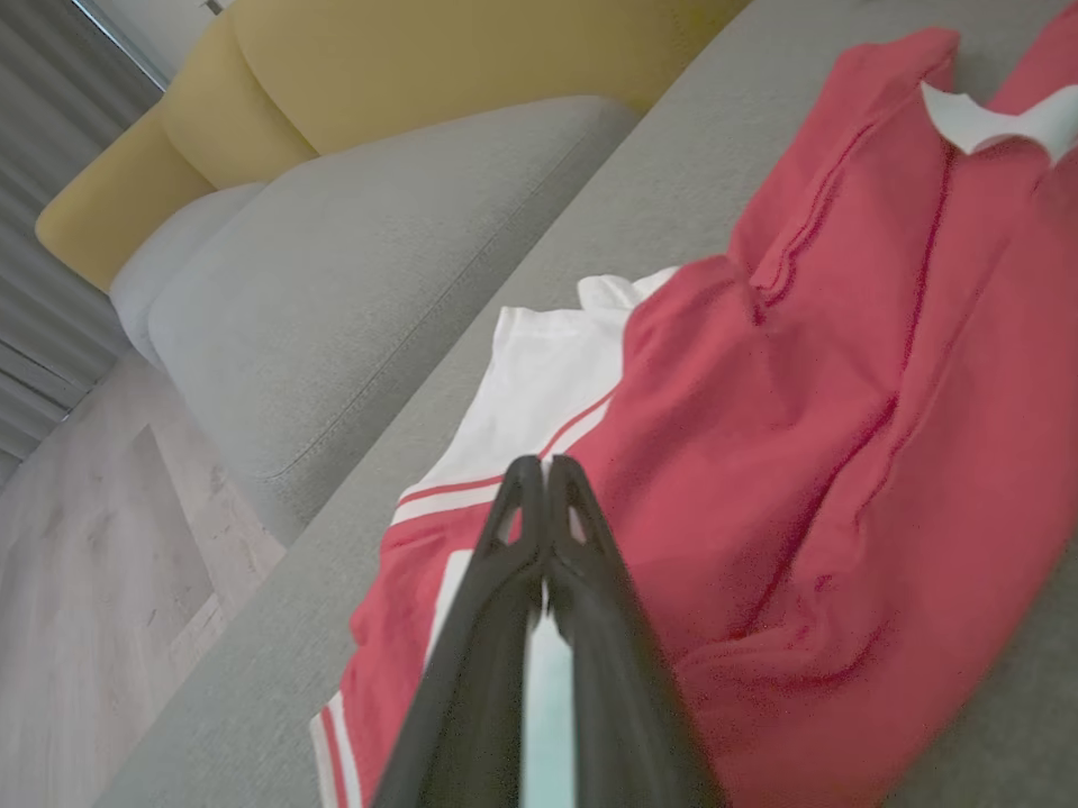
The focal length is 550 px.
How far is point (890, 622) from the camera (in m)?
0.12
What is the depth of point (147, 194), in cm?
207.0
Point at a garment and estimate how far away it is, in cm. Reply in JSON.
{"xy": [835, 392], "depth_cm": 14.2}
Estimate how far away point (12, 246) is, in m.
2.46
